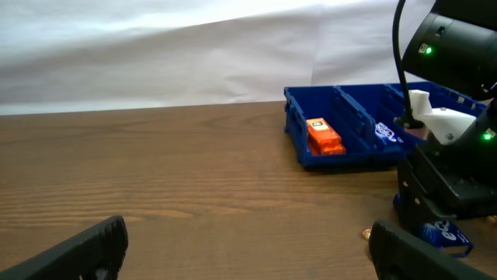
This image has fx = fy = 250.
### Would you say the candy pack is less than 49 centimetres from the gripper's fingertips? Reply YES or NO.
YES

